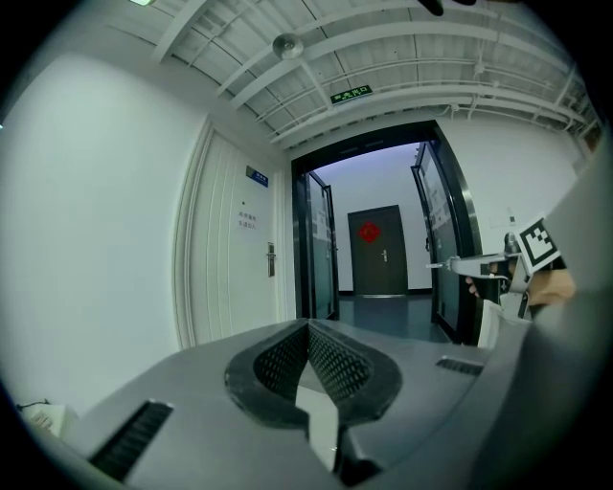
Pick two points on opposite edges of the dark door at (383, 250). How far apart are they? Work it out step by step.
Real span ≈ 143.3 cm
Endpoints: (351, 253), (405, 249)
Span in the image = √((405 − 351)² + (253 − 249)²) = 54 px
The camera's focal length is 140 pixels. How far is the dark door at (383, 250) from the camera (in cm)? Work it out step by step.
Distance from the camera = focal length × real span ÷ span in the image = 140 × 143.3 ÷ 54 = 371.5 cm
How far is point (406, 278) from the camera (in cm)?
317.3
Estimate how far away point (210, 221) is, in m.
0.909
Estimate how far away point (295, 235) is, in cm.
174.0
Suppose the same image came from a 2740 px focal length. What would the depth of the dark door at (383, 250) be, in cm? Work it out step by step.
Distance from the camera = focal length × real span ÷ span in the image = 2740 × 143.3 ÷ 54 = 7271.1 cm
